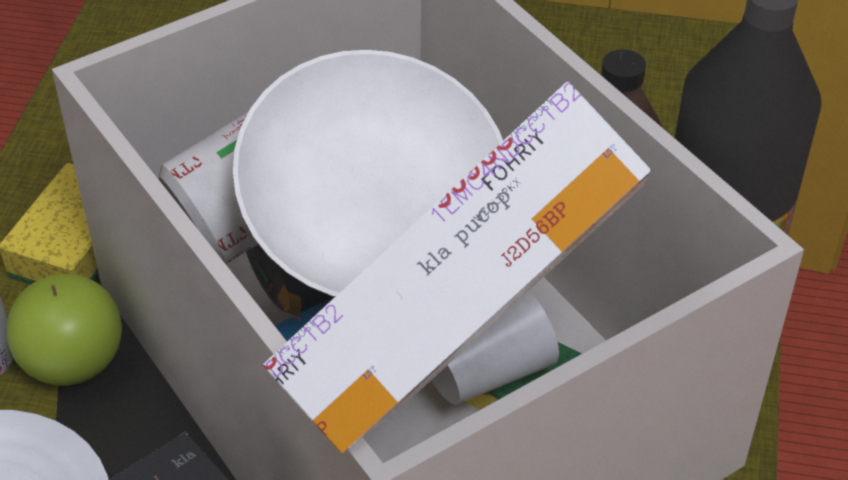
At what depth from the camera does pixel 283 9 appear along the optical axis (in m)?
1.060

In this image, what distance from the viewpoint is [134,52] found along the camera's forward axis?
3.300 ft

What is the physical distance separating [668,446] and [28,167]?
60.3 centimetres

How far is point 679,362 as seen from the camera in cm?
87.4

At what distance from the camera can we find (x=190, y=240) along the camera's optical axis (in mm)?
880

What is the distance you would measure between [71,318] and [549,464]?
372 millimetres

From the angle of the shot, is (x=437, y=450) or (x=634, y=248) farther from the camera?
(x=634, y=248)

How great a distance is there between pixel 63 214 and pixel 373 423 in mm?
503

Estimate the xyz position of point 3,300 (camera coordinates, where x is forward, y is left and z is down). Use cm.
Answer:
(113.9, 32.3, 4.6)

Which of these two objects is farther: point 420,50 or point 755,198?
point 420,50

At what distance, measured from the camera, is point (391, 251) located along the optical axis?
732 millimetres

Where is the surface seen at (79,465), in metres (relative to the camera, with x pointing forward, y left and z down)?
(1.016, 0.236, 0.154)

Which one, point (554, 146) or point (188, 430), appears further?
point (188, 430)

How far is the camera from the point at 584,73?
0.987 meters

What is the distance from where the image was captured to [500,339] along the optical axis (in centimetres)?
99.7

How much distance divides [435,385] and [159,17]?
0.531 m

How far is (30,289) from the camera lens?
105.4 centimetres
